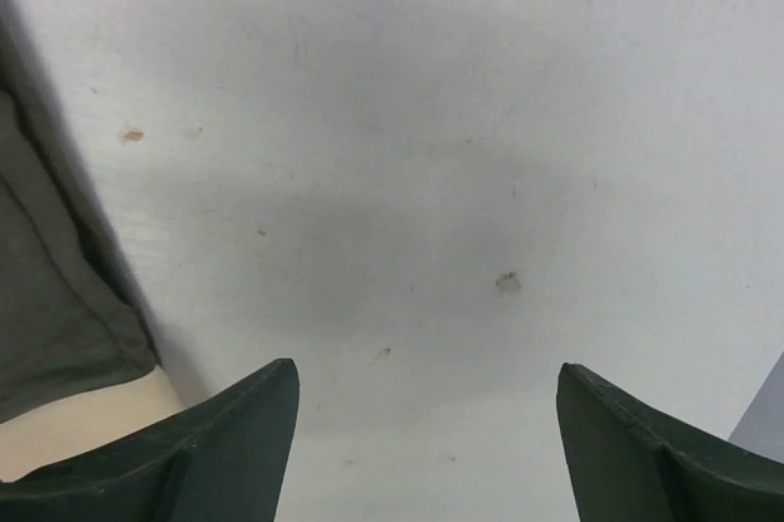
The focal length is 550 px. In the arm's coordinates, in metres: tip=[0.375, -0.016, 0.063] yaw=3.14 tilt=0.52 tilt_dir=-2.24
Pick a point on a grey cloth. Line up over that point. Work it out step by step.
Grey cloth: pixel (27, 336)
Where the gripper would land: (380, 292)
Error right in the image ~ -0.106 m
Error up in the image ~ 0.004 m
Image right, in the arm's axes = (cos(yaw), sin(yaw)) = (cos(3.14), sin(3.14)) = (-1.000, 0.002)
Image up, in the arm's axes = (-sin(yaw), cos(yaw)) = (-0.002, -1.000)
Move = error right * image right + error up * image up = -0.106 * (-1.000, 0.002) + 0.004 * (-0.002, -1.000) = (0.106, -0.004) m
New position = tip + move = (0.375, -0.016) + (0.106, -0.004) = (0.481, -0.020) m
Distance to move = sqrt(0.106**2 + (-0.004)**2) = 0.106 m
Lined up before the move (within 0.02 m)? 0.106 >= 0.02, so no
